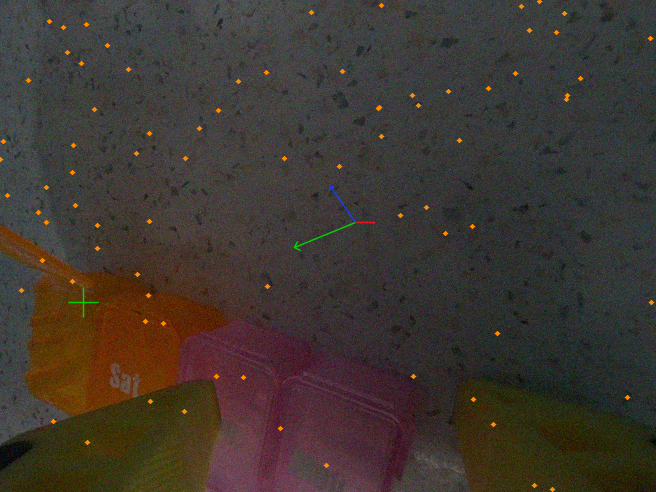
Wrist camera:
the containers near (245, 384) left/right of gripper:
Left.
